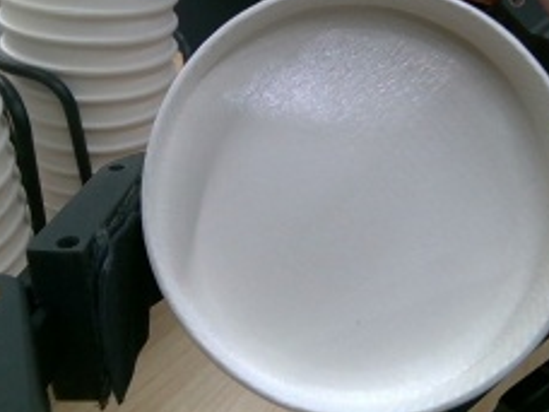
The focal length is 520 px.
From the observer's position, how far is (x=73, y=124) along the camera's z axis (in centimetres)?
24.8

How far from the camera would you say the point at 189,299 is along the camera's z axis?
84 millimetres

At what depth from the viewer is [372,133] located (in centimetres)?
8.5

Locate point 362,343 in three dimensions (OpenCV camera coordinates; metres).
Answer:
(0.014, 0.022, 0.085)

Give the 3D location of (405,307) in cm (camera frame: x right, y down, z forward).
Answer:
(2.1, 1.6, 8.5)

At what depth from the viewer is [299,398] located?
0.079 m

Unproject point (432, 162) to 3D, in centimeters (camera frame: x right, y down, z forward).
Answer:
(2.6, -0.7, 8.5)

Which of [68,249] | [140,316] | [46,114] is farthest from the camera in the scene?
[46,114]

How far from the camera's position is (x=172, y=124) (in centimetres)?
8.2

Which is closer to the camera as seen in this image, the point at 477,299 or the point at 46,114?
the point at 477,299

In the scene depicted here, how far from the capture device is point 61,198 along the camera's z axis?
28.5 centimetres

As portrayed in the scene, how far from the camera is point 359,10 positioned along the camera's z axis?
80 mm

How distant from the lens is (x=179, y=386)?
262 millimetres

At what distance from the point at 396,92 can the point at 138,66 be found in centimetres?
19.5

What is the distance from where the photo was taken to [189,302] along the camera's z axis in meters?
0.084

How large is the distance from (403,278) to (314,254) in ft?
0.049

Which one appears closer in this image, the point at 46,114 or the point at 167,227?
the point at 167,227

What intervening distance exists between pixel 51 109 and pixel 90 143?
0.024 metres

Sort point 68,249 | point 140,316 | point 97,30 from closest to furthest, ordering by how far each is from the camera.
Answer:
point 68,249, point 140,316, point 97,30

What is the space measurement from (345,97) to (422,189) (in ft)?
0.064

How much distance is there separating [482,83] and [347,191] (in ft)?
0.092

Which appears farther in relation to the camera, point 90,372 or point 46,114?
point 46,114
